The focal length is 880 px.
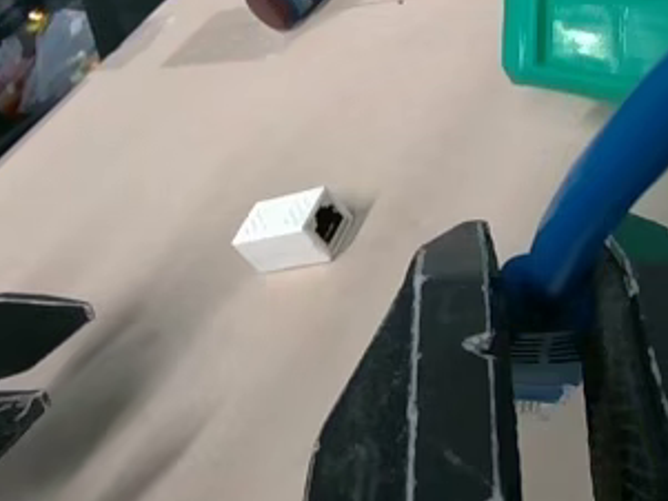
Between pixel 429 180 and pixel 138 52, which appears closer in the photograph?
pixel 429 180

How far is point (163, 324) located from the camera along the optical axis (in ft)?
1.059

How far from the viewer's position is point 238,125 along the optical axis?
16.28 inches

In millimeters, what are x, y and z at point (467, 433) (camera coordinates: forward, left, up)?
(64, -10, -13)

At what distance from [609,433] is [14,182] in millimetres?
586

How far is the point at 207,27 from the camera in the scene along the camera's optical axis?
0.576m

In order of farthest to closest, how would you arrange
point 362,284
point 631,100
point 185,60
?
point 185,60
point 362,284
point 631,100

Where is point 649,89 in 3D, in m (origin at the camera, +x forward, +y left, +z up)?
(0.060, -0.023, 0.012)

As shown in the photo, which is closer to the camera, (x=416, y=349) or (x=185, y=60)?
(x=416, y=349)

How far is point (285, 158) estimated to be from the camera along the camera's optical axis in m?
0.352

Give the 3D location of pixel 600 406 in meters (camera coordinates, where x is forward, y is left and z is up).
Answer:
(0.075, -0.023, -0.013)

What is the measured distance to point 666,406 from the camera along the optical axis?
6.2 cm

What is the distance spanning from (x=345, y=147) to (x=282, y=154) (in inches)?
1.55

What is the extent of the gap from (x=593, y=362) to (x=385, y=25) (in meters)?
0.330

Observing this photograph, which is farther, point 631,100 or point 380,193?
point 380,193

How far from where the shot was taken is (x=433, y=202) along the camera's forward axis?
26.3 centimetres

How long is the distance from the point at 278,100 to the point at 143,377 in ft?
0.505

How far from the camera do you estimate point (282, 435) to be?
237 millimetres

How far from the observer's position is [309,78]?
39.9cm

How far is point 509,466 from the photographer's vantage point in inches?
2.43

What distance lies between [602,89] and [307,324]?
112 millimetres

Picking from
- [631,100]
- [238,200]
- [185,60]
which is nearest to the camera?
[631,100]

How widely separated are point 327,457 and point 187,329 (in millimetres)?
246
